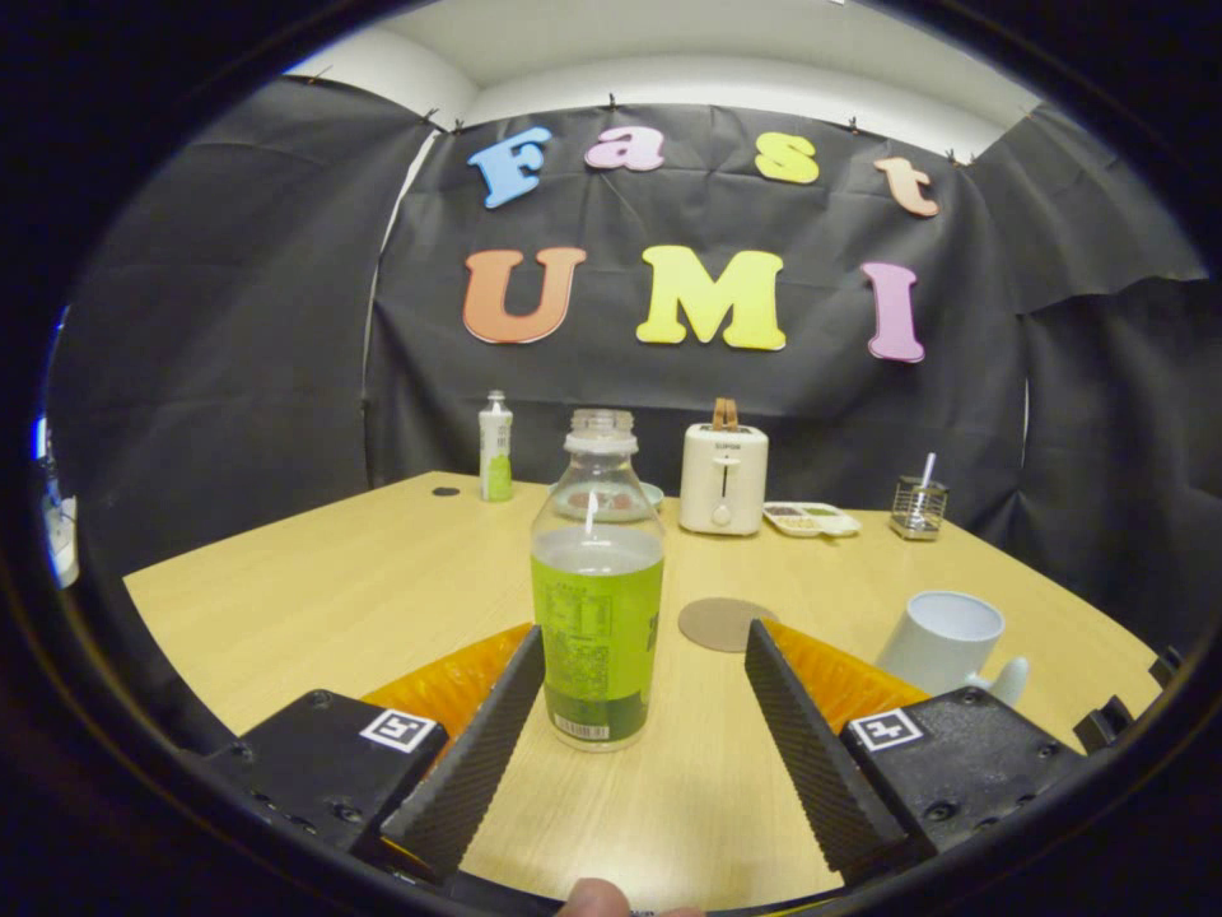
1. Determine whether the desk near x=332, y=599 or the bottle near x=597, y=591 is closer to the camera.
the bottle
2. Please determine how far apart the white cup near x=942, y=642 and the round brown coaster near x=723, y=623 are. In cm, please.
~21 cm
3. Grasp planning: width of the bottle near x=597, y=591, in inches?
~2 in
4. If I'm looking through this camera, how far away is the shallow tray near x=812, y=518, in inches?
~25 in
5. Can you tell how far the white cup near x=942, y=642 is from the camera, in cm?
~16 cm
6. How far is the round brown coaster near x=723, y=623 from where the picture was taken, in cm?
~34 cm
